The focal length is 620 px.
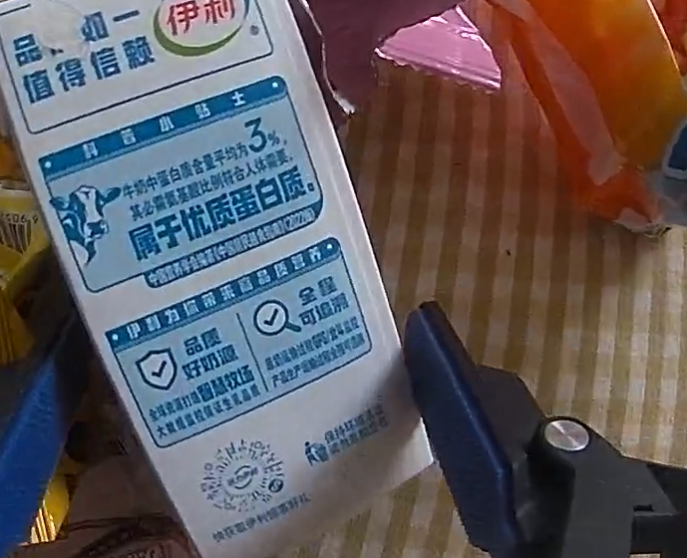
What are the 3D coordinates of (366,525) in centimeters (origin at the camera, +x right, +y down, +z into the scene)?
(0.8, 6.4, 14.9)

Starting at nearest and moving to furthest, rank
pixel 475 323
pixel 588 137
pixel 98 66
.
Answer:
1. pixel 98 66
2. pixel 588 137
3. pixel 475 323

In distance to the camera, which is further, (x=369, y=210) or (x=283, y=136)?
(x=369, y=210)

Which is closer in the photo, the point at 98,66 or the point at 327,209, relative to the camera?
the point at 98,66

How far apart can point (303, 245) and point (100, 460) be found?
0.071 meters

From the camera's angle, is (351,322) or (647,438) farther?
(647,438)

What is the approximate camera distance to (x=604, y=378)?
151mm

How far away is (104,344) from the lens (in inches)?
3.50

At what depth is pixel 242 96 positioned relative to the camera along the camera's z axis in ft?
0.303

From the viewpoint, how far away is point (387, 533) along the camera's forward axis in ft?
0.485

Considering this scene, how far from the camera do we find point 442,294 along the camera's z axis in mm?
161

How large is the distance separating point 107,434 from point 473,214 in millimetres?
109

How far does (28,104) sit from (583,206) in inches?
5.12

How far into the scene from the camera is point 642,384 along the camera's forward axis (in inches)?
5.90

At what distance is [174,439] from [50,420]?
2.1 cm

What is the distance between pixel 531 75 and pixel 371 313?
0.073 meters

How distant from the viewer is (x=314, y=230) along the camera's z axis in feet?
0.333

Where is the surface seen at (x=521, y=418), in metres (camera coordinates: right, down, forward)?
(0.027, 0.022, 0.090)

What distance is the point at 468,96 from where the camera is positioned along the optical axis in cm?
17.4

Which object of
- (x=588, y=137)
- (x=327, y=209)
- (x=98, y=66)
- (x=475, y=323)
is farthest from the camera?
(x=475, y=323)

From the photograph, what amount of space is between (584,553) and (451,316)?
0.099 meters

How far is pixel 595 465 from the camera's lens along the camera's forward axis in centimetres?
7.8

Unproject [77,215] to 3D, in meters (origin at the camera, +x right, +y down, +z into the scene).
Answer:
(-0.039, -0.009, 0.084)
